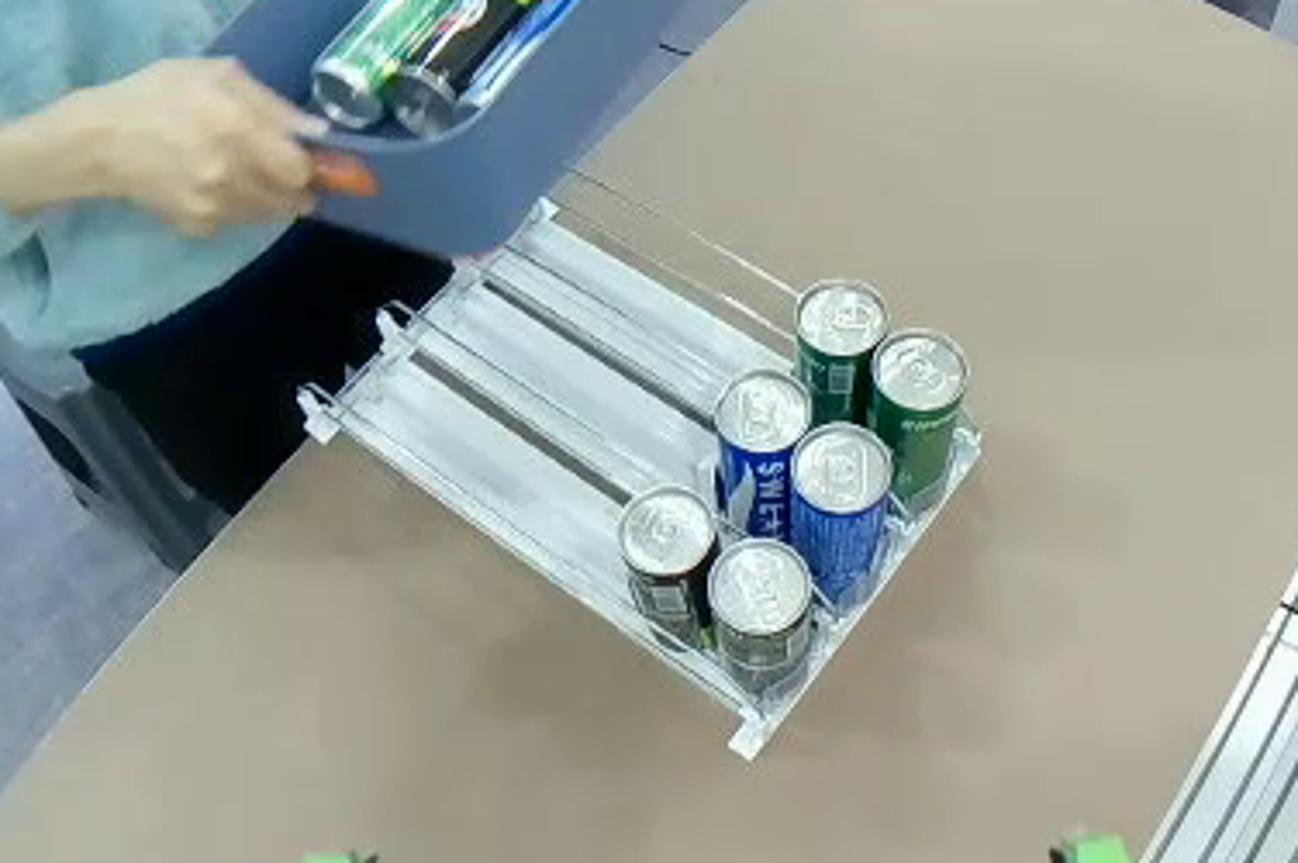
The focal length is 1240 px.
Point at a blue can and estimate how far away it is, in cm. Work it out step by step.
Position in the image: (840, 471)
Edge pixels: (791, 512), (881, 521)
Apparent size = √((881 - 791)² + (521 - 512)²) = 90 px
Actual size ≈ 4.6 cm
Depth = focal length · actual size / apparent size = 1240 · 4.6 / 90 = 63.4 cm
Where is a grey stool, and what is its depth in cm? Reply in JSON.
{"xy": [112, 464], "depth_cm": 153.7}
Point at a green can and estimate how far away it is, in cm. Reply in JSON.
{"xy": [916, 367], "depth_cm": 65.4}
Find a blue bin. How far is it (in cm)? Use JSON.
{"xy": [450, 195], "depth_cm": 62.0}
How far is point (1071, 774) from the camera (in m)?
0.689
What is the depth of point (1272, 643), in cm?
84.7
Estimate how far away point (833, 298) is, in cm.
68.1
